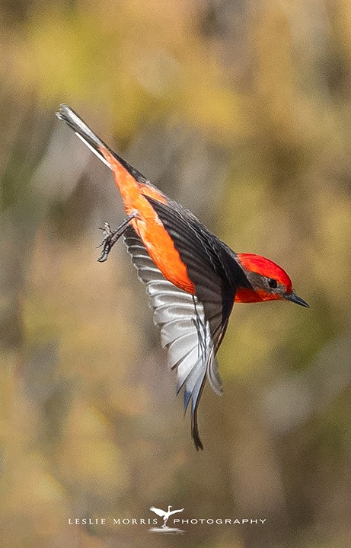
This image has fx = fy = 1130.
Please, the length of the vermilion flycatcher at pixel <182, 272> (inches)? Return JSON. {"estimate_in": 5.6}
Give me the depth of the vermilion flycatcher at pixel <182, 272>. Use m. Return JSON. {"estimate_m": 0.473}
